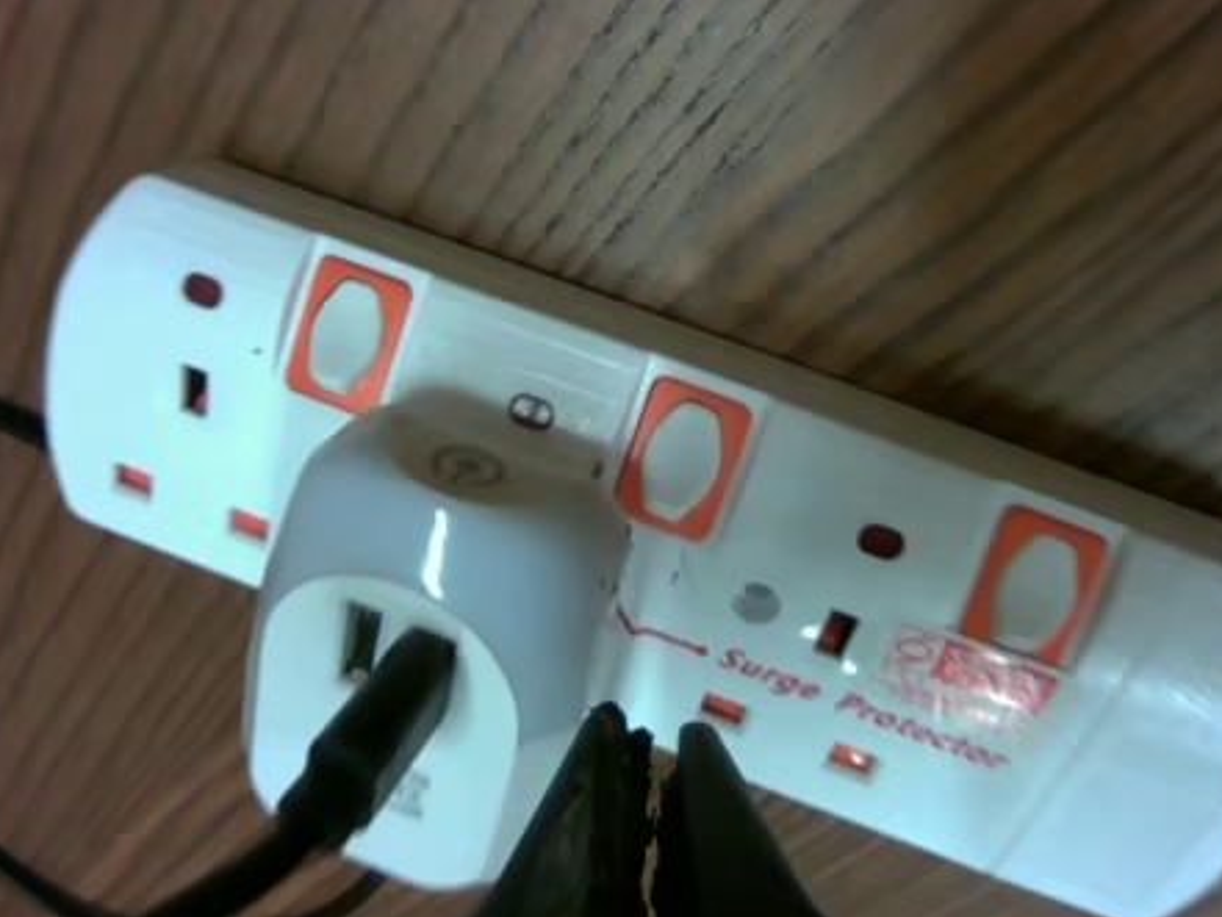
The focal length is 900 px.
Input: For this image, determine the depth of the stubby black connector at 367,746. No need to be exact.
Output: Somewhere near 9 centimeters.
